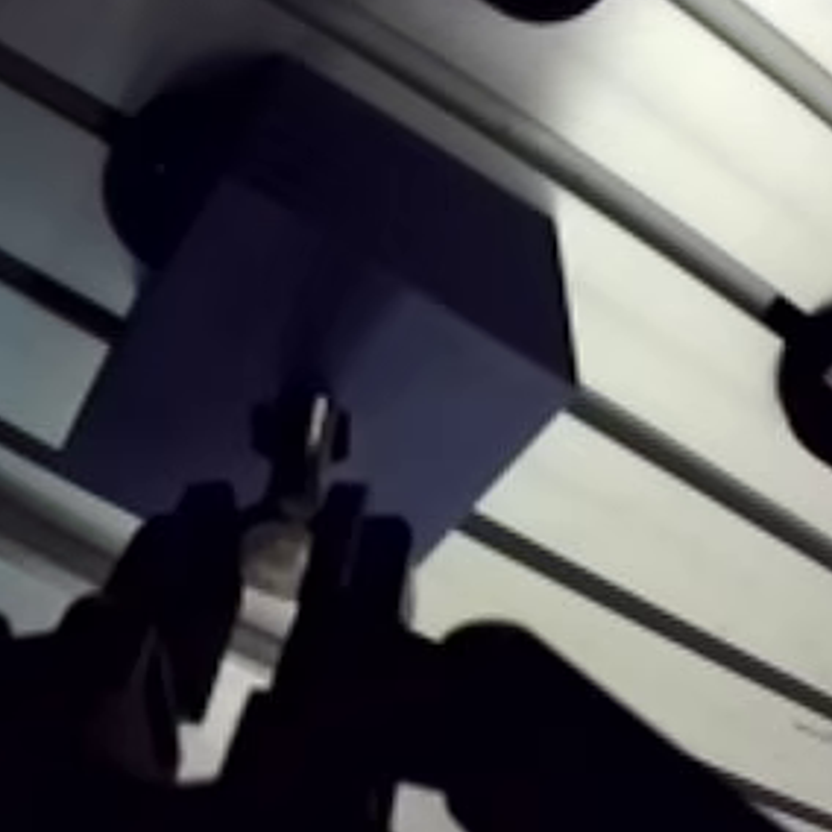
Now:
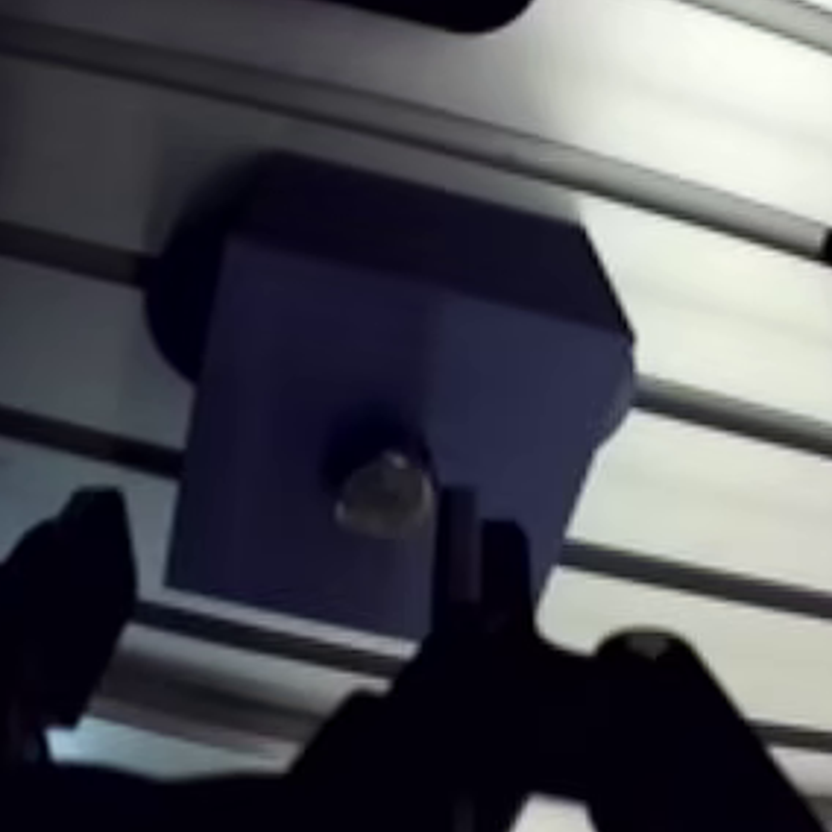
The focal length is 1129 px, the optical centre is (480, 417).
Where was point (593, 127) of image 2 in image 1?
[593, 129]
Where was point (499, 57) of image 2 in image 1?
[529, 34]
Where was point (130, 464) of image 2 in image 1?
[42, 301]
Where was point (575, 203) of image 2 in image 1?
[550, 193]
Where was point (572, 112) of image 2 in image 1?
[579, 109]
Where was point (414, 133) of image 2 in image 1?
[422, 77]
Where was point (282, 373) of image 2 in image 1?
[230, 316]
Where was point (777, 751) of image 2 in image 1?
hidden
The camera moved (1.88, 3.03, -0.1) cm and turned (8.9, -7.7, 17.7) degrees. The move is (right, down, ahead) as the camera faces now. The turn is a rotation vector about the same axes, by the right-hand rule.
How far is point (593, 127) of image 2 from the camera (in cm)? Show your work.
In image 1: (593, 129)
Lens distortion: too large to triangulate
Depth ≈ 25.2 cm
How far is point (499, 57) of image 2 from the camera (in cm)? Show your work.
In image 1: (529, 34)
Lens distortion: too large to triangulate
Depth ≈ 24.4 cm
